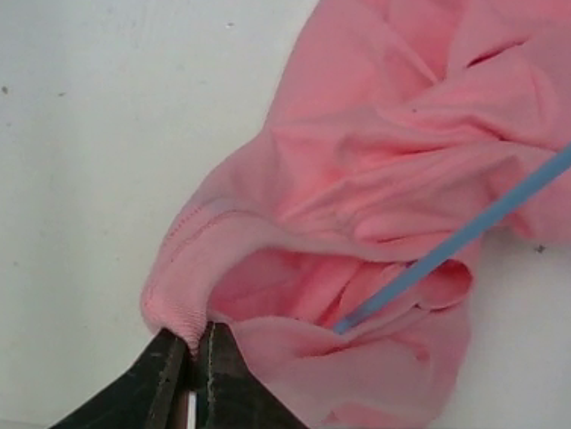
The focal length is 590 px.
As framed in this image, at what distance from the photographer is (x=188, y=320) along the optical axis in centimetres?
13.0

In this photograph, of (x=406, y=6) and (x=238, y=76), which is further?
(x=238, y=76)

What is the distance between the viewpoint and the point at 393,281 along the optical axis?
269mm

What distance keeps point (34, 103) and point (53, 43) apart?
0.044 meters

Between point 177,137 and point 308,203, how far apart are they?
0.166 m

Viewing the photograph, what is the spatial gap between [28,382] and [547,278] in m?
0.375

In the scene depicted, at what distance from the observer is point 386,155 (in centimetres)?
27.1

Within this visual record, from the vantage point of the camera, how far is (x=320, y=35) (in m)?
0.345

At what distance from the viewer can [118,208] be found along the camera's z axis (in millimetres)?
407

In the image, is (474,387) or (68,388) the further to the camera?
(68,388)

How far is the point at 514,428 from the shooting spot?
372 mm

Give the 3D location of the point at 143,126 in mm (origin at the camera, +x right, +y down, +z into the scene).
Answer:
(-96, -59, 397)

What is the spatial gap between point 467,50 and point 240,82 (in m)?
0.137

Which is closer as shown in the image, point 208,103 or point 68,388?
point 208,103

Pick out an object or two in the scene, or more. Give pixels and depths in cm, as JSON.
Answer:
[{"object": "t-shirt", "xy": [409, 172], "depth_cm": 26.4}]

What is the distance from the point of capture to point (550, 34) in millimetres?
295

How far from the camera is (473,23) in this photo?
0.314 metres

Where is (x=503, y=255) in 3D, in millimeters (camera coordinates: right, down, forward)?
(126, 24, 362)
